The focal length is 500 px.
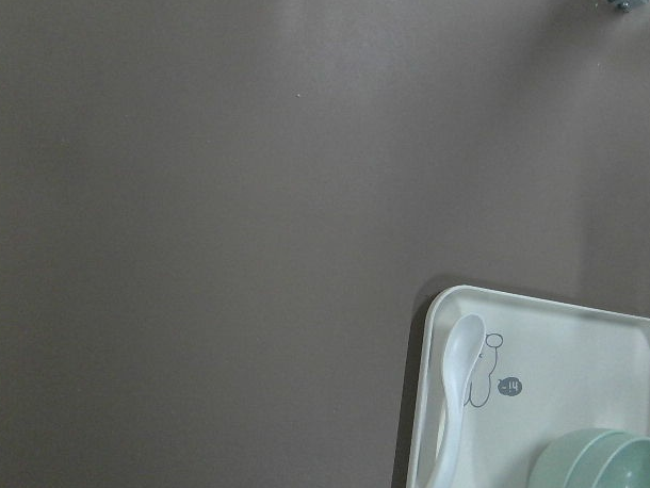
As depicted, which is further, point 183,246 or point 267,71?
point 267,71

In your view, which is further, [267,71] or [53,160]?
[267,71]

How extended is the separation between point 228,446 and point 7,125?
23.5 cm

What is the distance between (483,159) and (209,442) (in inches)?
12.28

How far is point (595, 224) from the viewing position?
1.602 feet

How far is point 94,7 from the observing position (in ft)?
0.989

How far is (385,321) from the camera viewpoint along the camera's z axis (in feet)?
1.241

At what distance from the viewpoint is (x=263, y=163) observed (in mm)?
343

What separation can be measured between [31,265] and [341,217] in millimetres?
201

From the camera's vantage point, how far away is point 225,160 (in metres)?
0.331

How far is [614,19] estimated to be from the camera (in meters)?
0.518

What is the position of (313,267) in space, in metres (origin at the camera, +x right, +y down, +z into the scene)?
(-0.008, 0.017, 0.355)

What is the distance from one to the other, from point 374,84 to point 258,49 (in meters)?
0.094

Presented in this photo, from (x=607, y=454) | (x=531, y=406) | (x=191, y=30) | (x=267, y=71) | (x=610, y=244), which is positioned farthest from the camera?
(x=610, y=244)

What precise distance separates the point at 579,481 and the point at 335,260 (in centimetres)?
24.6

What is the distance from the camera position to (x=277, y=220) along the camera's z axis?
34.5 centimetres

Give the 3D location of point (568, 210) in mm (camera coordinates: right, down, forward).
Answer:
(232, -32, 473)

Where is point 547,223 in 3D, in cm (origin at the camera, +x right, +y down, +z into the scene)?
(20.6, -1.9, 46.0)

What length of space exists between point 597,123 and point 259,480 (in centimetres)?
45.4

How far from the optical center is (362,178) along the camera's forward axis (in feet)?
1.235

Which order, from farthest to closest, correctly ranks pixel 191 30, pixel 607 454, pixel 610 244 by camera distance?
pixel 610 244, pixel 607 454, pixel 191 30

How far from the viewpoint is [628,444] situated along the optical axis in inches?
15.09

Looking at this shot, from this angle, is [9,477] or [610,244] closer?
[9,477]
